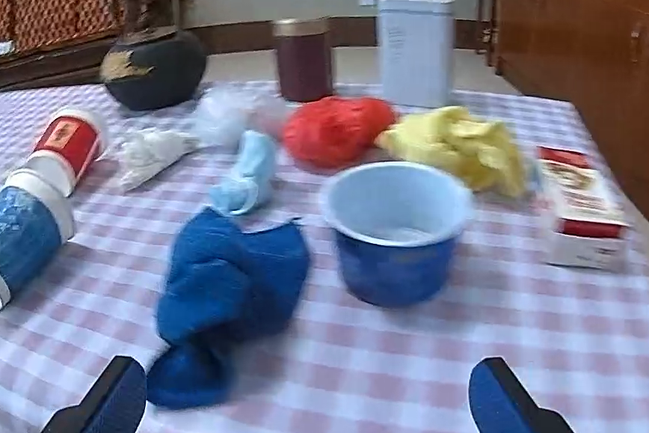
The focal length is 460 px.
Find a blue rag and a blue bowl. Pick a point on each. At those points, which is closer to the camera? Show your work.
Blue rag: pixel (232, 286), depth ≈ 20.6 cm
Blue bowl: pixel (398, 218), depth ≈ 28.3 cm
Depths: 20.6 < 28.3
Closer to the camera: blue rag
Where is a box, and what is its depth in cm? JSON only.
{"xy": [585, 229], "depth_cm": 24.5}
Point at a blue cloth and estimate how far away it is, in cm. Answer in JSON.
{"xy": [245, 188], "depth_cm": 32.3}
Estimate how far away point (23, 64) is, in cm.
193.0
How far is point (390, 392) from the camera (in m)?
0.203
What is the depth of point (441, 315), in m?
0.241
